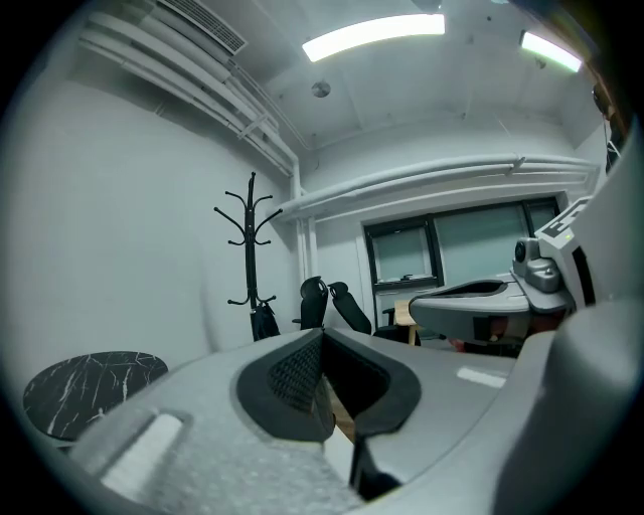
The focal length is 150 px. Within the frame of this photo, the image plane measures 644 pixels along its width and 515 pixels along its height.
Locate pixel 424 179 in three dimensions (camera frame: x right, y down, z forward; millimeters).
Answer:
(1091, -800, 1329)

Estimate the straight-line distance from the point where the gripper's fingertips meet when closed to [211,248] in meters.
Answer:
1.550

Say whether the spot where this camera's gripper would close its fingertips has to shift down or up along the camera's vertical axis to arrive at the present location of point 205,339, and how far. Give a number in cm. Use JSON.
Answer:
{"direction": "down", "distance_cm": 69.4}

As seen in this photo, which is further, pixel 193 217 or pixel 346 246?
pixel 346 246

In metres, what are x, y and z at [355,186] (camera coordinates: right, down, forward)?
(0.370, -0.731, 1.518)

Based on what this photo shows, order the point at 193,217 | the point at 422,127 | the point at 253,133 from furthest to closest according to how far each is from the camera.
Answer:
the point at 422,127 → the point at 253,133 → the point at 193,217

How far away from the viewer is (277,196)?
2.316 metres

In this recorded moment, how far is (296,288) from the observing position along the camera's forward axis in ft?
7.856

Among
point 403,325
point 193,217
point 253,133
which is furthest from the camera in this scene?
point 253,133

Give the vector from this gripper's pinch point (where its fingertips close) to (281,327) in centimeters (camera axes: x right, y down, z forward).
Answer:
(-55.5, 94.7, 182.3)

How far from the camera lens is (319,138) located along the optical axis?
2231mm

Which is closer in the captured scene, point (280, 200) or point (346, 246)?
point (346, 246)

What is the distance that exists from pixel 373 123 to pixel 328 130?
2.396 ft

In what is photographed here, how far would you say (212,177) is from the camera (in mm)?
1290

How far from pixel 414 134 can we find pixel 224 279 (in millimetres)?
3059

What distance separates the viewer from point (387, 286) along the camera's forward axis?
6.765 feet

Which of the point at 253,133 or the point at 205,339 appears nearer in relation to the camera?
the point at 205,339

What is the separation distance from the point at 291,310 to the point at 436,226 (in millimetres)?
2476

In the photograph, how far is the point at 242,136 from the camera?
1341 millimetres

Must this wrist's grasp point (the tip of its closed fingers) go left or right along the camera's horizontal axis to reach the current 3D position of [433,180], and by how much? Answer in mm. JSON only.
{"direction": "right", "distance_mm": 1205}

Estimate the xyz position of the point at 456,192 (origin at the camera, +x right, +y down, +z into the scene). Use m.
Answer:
(1.738, -0.803, 1.485)

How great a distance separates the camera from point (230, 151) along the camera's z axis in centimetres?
150.2

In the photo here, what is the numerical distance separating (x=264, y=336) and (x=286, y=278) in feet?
4.940

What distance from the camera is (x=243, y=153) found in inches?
66.19

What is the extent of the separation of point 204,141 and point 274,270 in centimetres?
179.0

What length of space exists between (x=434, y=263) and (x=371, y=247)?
0.924 metres

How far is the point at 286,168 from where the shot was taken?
6.851ft
